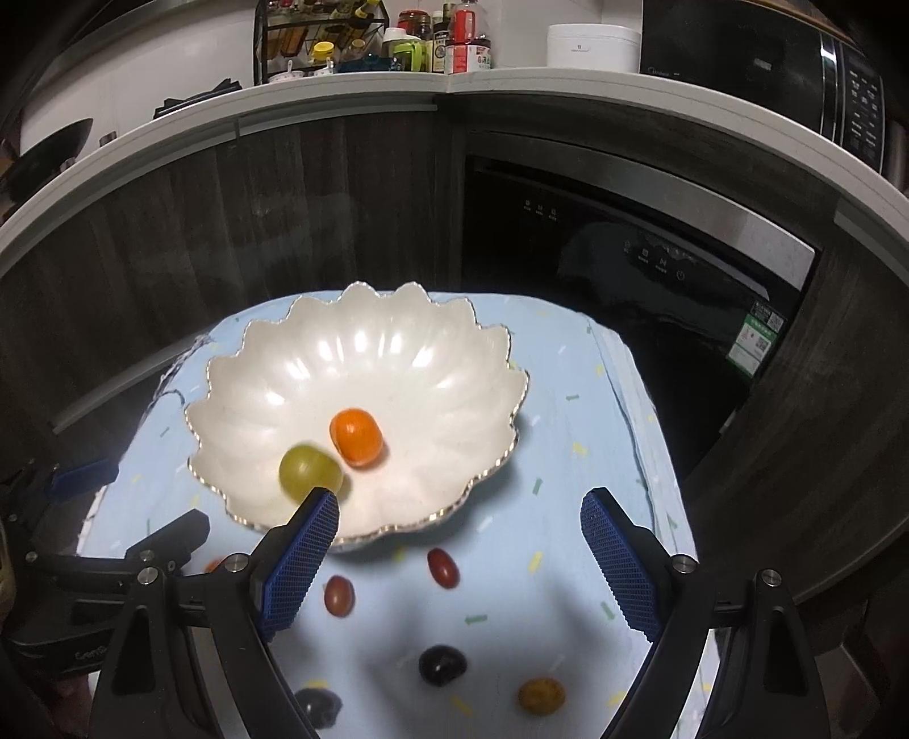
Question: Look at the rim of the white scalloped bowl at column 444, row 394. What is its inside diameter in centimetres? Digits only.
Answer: 26.9

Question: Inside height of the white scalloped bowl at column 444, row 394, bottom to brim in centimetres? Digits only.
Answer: 6.1

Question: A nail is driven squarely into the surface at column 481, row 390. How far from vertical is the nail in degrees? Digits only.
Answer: 51

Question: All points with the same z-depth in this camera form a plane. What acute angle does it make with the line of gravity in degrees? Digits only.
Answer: 41

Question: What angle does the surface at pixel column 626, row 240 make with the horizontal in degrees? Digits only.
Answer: 90

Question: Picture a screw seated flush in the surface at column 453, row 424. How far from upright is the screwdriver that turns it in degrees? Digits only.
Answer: 17

